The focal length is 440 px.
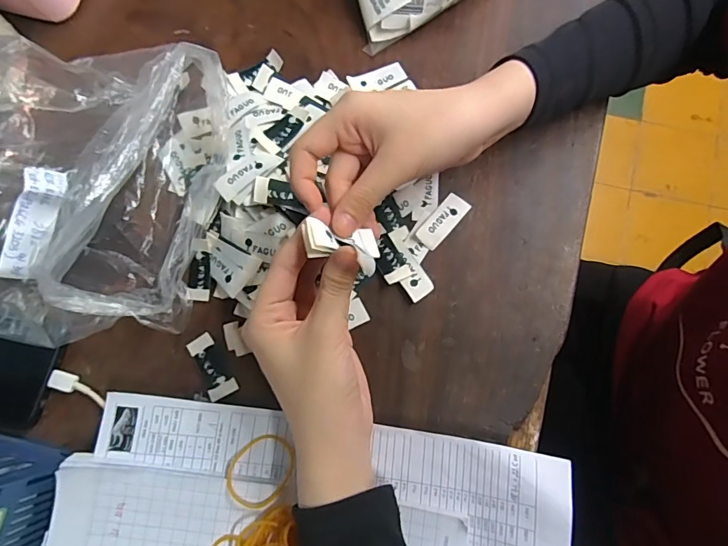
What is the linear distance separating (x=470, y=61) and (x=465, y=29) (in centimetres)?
2.9

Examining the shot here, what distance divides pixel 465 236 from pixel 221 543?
0.862 ft

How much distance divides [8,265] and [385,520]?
0.29 metres

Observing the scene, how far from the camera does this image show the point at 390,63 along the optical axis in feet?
1.20

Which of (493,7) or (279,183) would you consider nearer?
(279,183)

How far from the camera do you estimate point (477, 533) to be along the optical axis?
26.7cm

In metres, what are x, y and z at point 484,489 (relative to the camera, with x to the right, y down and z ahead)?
(0.075, 0.133, 0.270)

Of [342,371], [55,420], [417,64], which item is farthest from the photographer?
[417,64]

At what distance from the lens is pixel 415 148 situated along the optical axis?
25.3cm

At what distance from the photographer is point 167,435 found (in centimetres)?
29.2

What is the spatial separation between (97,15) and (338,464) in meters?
0.42

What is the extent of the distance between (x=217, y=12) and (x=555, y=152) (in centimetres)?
30.9

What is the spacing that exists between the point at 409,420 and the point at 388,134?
195 mm

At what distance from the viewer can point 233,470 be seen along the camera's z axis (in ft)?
0.94

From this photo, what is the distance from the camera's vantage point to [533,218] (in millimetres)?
335

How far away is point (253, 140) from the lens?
1.122 ft

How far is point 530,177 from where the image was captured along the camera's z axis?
1.110ft

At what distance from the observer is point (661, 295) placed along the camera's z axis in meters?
0.45

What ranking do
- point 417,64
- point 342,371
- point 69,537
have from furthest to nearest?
point 417,64 > point 69,537 > point 342,371

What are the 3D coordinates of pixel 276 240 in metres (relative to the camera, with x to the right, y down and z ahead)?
(-0.063, -0.024, 0.325)

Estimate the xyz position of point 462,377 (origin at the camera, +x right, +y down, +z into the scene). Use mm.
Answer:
(72, 75, 316)
